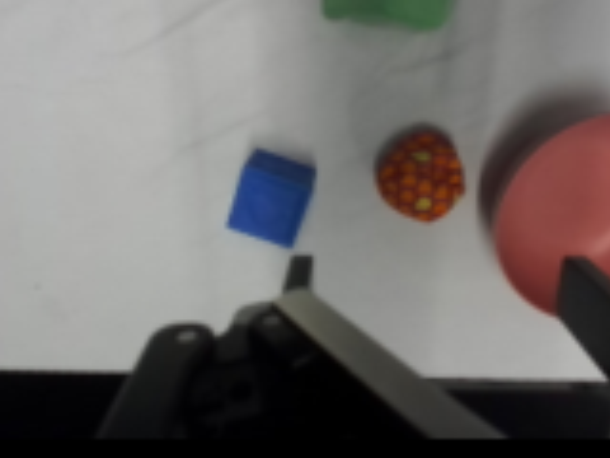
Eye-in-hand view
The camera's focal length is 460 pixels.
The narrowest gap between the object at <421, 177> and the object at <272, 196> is 53mm.
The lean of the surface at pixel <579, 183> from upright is 89°.
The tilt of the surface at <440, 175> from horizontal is 40°.
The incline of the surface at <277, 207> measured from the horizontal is 1°.
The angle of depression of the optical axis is 66°.
